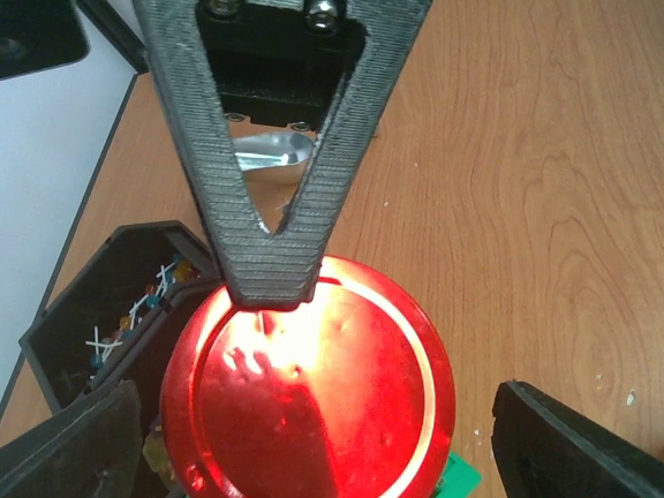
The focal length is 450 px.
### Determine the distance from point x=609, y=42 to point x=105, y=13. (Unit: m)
Approximately 0.681 m.

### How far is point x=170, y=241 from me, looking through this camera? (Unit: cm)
Looks like 43.8 cm.

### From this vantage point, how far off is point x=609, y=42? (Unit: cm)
Around 40.8 cm.

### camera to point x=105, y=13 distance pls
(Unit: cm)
Maybe 67.8 cm.

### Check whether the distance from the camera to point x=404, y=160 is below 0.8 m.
yes

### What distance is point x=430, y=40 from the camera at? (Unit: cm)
Roughly 49.5 cm from the viewpoint.

